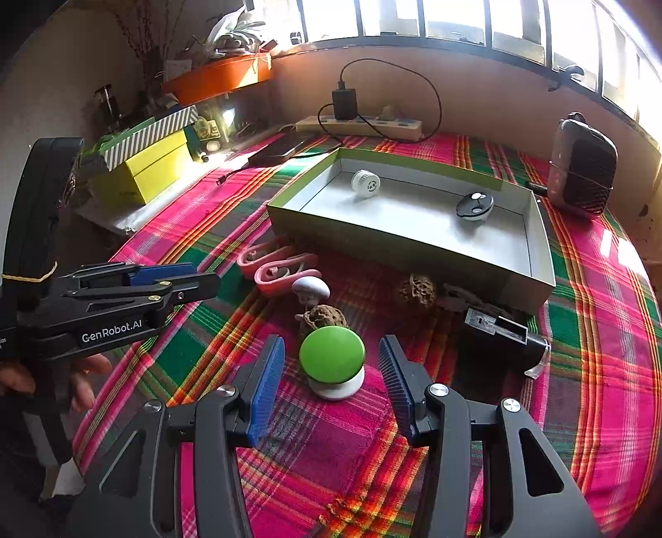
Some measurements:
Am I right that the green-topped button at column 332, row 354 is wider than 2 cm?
Yes.
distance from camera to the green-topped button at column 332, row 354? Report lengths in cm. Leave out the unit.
12.2
